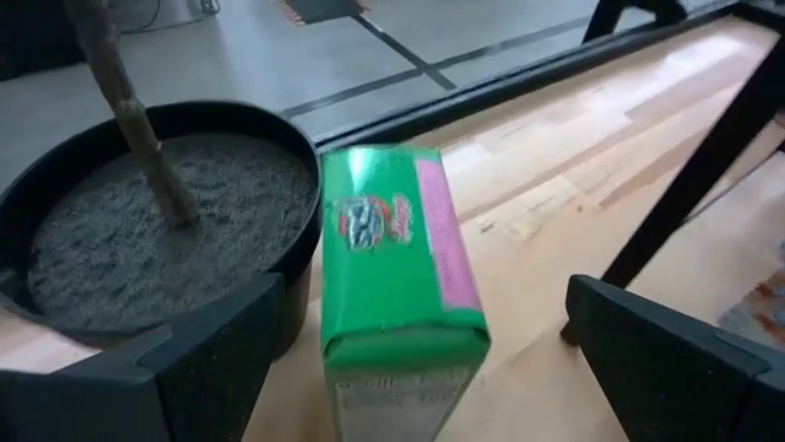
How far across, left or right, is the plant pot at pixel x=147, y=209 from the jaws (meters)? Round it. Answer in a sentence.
Measured left/right from the fingertips, the plant pot at pixel x=147, y=209 sits 0.12 m left.
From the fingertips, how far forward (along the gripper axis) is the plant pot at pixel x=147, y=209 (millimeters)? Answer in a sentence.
In the pointing direction, the distance still to close between the jaws and the plant pot at pixel x=147, y=209 is 63 mm.
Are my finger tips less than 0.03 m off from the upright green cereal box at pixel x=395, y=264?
Yes.
